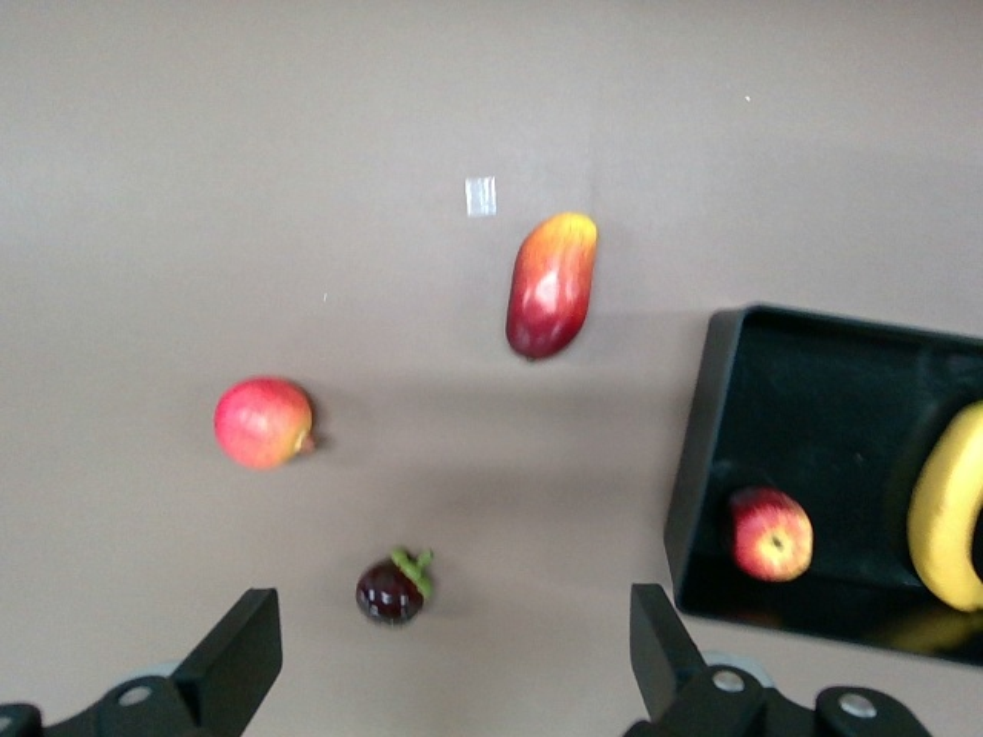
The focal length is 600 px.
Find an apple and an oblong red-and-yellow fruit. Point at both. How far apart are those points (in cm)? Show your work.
Apple: at (771, 533), depth ≈ 47.7 cm
Oblong red-and-yellow fruit: at (550, 284), depth ≈ 45.6 cm
Difference across the image ≈ 26.7 cm
Depth difference = 47.7 - 45.6 = 2.1 cm
Straight-line distance = √(difference across the image² + depth difference²) = √(26.7² + 2.1²) = 26.8 cm
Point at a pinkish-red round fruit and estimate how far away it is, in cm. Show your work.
Position in the image: (263, 423)
Opposite edges: (214, 423), (314, 423)
Apparent size = 314 - 214 = 100 px
Real size ≈ 7.9 cm
Depth = focal length · real size / apparent size = 600 · 7.9 / 100 = 47.4 cm
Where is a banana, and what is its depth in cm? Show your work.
Position in the image: (949, 507)
Opposite edges: (944, 432), (944, 601)
Apparent size = 601 - 432 = 169 px
Real size ≈ 14.7 cm
Depth = focal length · real size / apparent size = 600 · 14.7 / 169 = 52.2 cm
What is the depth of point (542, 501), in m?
0.54
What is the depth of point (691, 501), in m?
0.46
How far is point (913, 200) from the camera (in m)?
0.47
